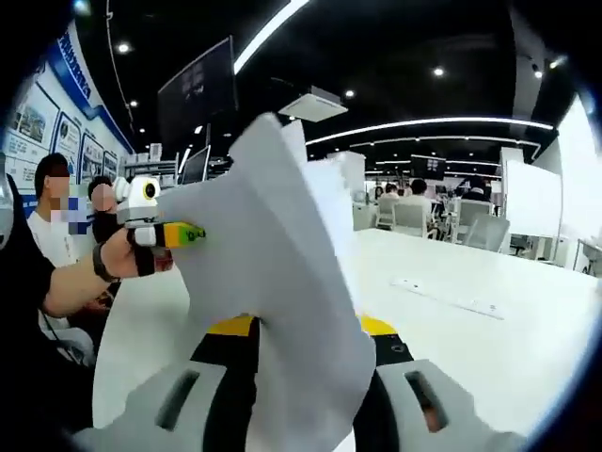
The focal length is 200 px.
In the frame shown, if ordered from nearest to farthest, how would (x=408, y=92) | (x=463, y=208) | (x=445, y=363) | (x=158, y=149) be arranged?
1. (x=445, y=363)
2. (x=463, y=208)
3. (x=408, y=92)
4. (x=158, y=149)

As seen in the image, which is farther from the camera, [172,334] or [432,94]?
[432,94]

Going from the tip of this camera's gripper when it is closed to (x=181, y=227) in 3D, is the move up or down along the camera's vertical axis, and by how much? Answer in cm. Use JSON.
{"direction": "up", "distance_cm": 5.7}

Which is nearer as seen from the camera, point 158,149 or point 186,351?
point 186,351

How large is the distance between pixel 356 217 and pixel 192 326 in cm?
359.1

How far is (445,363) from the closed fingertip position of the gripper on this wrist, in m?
0.213

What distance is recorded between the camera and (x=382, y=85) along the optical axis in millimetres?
2471

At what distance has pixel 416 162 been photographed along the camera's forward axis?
7.830 ft

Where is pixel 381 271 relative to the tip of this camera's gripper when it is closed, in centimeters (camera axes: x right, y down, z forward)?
(20.0, 5.7, 36.1)

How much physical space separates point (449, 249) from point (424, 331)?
1.981ft

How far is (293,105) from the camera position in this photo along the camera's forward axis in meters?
2.930

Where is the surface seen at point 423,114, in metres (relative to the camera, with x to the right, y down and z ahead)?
(2.591, -2.433, 3.097)

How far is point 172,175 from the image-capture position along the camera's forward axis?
12.852ft

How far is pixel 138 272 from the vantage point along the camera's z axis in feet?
0.744

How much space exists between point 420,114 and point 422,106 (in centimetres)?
36.0

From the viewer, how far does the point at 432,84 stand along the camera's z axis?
2008 millimetres

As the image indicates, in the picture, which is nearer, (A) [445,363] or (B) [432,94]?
(A) [445,363]

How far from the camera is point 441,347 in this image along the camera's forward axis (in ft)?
0.630

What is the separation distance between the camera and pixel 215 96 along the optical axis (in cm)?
58.9

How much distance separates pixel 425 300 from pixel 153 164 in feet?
17.413

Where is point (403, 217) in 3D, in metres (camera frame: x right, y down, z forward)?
(1.168, -0.129, 2.075)

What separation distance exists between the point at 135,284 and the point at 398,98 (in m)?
4.160

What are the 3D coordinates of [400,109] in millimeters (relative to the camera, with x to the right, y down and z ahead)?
(2034, -2461, 3180)

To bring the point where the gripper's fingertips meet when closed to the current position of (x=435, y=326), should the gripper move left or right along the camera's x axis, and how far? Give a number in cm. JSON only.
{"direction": "right", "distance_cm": 20.9}

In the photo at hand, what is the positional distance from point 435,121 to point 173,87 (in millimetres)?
4216

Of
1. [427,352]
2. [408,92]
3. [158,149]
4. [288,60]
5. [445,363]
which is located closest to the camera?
[445,363]

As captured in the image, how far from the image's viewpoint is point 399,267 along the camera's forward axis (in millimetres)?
510
